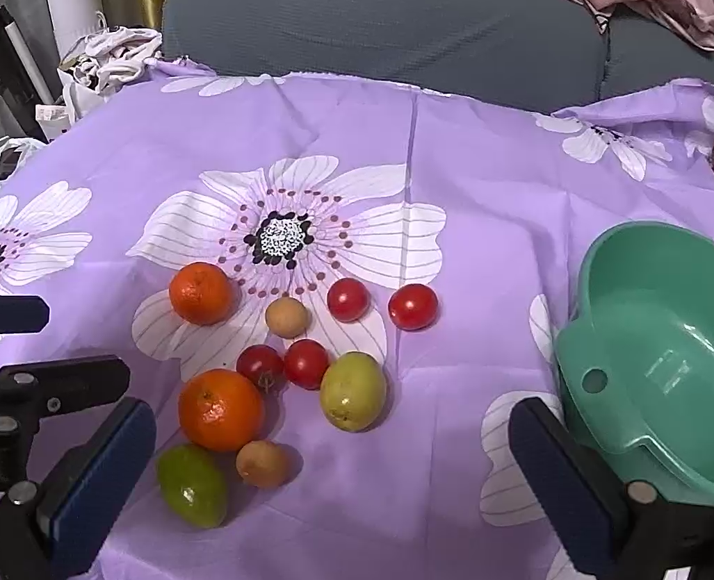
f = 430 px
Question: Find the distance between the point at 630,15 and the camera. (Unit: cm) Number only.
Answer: 46.2

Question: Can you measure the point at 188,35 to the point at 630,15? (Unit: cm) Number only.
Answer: 74.9

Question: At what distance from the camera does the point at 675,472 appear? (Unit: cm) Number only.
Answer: 12.7

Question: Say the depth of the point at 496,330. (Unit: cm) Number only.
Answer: 25.0

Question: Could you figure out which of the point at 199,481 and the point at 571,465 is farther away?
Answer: point at 199,481

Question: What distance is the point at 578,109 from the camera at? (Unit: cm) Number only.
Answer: 54.0

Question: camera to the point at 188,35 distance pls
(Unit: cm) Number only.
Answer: 61.5

